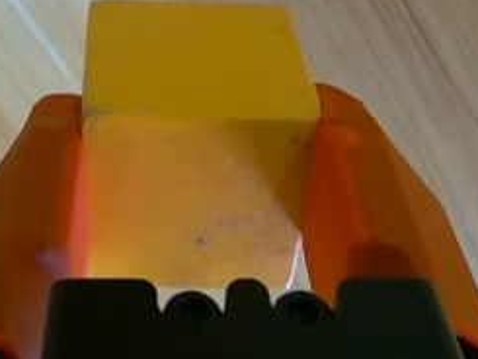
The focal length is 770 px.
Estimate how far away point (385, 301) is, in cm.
8.0
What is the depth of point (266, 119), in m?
0.12
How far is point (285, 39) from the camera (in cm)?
13.7
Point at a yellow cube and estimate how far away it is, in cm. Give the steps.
Location: (201, 104)
Opposite edges: (85, 140), (307, 148)
Apparent size = √((307 − 85)² + (148 − 140)²) = 222 px
Actual size ≈ 3.6 cm
Depth = focal length × actual size ÷ apparent size = 770 × 3.6 ÷ 222 = 12.5 cm
